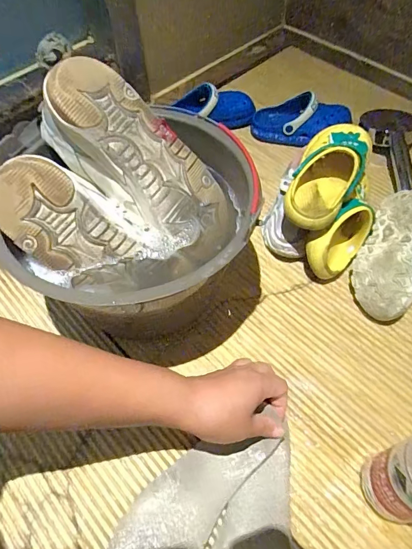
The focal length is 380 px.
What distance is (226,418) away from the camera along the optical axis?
1.139ft

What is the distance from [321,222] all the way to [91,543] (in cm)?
42.7

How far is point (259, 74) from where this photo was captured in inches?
31.02

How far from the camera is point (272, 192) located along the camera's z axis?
2.051 feet

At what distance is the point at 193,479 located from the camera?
0.400 meters

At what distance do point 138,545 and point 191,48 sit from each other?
911mm

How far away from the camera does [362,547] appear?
1.212 ft

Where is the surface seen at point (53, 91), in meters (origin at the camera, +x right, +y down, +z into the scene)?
(-0.145, -0.174, 0.365)

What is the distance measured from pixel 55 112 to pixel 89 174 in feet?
0.251

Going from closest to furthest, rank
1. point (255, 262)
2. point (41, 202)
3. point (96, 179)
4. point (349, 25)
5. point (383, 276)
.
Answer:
point (41, 202) < point (96, 179) < point (383, 276) < point (255, 262) < point (349, 25)

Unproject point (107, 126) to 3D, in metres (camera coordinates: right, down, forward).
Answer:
(-0.099, -0.149, 0.387)

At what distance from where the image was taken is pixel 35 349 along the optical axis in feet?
0.897

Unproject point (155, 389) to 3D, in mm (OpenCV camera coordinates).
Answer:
(-42, 96, 318)

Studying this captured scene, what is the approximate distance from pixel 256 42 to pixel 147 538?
927 millimetres

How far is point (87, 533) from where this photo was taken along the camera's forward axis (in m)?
0.386

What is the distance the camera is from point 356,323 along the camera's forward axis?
496 mm

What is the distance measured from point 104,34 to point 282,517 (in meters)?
0.774

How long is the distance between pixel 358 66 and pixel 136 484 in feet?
2.773

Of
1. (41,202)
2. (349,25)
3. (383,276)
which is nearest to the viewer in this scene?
(41,202)

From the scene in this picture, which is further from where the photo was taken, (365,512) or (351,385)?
(351,385)

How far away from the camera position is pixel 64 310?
410 millimetres

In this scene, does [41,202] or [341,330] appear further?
[341,330]

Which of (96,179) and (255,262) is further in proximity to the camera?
(255,262)
